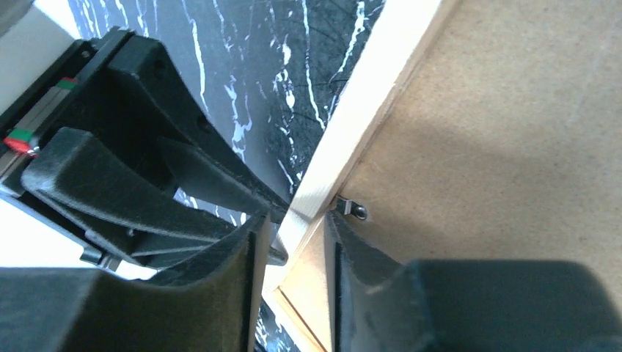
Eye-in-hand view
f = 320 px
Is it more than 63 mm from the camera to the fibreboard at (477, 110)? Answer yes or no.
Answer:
yes
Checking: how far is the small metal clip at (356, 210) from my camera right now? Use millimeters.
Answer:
136 mm
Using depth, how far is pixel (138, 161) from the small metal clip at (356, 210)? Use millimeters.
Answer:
104 mm
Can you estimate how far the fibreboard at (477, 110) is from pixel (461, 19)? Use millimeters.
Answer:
24 mm
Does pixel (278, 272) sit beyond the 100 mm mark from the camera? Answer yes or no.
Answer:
yes
